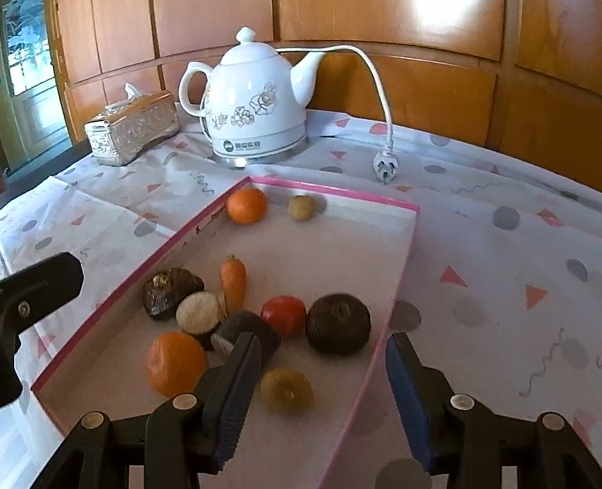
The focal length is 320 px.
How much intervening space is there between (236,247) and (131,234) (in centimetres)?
14.1

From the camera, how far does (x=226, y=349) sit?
17.1cm

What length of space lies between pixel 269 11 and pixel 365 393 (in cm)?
59.2

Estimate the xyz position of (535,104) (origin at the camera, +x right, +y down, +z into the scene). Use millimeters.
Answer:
(323, -201, 334)

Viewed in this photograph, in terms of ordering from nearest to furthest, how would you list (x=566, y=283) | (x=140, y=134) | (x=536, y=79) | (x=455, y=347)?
(x=455, y=347) → (x=566, y=283) → (x=536, y=79) → (x=140, y=134)

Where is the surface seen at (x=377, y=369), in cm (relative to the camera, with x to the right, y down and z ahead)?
(4.7, 7.9, 18.9)

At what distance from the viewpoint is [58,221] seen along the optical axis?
38.8cm

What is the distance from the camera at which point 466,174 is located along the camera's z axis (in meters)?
0.39

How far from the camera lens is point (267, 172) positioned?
1.290 ft

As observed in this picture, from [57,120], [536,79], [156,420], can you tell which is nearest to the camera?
[156,420]

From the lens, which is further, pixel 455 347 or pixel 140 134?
pixel 140 134

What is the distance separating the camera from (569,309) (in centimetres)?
21.0

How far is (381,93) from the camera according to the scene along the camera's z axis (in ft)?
1.15

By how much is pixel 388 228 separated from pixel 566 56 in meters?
0.36

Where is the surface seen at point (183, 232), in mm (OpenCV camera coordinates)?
(-104, -11, 274)

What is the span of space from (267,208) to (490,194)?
26.9 cm

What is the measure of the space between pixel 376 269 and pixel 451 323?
76 mm

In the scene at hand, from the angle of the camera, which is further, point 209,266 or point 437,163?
point 437,163

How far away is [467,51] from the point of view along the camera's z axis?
1.143 feet

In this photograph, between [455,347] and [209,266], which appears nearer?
[455,347]

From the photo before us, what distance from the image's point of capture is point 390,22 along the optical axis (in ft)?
1.26

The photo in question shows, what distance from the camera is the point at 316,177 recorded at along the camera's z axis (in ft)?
1.19

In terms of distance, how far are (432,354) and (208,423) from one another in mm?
170
